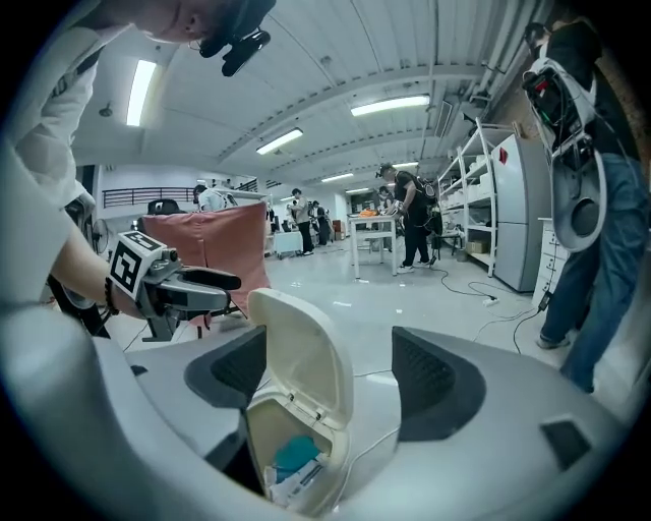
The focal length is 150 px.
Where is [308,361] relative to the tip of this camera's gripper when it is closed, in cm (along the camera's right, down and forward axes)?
(-2.0, 8.5, 6.6)

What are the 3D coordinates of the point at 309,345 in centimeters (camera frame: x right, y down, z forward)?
(-2.2, 10.4, 15.9)

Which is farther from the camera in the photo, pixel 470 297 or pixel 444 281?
pixel 444 281

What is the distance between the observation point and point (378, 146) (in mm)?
3625

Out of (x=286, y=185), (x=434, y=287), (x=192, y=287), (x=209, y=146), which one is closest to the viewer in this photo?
(x=192, y=287)

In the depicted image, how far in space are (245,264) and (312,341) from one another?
77.4 centimetres

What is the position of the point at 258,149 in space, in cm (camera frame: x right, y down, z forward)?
(-153.8, -229.0, 279.4)

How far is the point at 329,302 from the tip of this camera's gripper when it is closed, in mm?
1421

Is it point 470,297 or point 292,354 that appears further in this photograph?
point 470,297

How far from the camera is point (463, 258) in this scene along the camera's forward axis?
2.172 m

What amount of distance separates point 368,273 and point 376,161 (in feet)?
13.723

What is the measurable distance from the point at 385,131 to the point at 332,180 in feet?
7.591

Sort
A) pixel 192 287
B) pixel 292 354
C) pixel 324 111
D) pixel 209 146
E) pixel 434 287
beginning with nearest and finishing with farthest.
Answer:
1. pixel 192 287
2. pixel 292 354
3. pixel 434 287
4. pixel 324 111
5. pixel 209 146

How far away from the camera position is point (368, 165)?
4519mm

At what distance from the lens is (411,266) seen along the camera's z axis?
2087 mm

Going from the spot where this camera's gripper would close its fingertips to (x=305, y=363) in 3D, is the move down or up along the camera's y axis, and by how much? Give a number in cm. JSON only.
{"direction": "down", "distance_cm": 9.3}

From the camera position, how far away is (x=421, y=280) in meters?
1.707

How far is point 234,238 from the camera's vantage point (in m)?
0.683

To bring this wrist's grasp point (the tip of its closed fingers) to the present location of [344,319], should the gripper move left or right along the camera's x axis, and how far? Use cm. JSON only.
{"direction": "right", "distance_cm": 12.6}

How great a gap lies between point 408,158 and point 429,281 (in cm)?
459.8

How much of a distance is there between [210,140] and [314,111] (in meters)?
2.391

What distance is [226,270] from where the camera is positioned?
699mm

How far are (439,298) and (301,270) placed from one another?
7.147 feet

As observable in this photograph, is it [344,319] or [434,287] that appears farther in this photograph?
[434,287]

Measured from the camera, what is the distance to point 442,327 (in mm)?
864

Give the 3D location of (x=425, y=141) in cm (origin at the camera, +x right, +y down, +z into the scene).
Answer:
(259.0, -302.1, 318.4)

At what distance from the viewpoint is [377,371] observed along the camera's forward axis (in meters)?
0.650
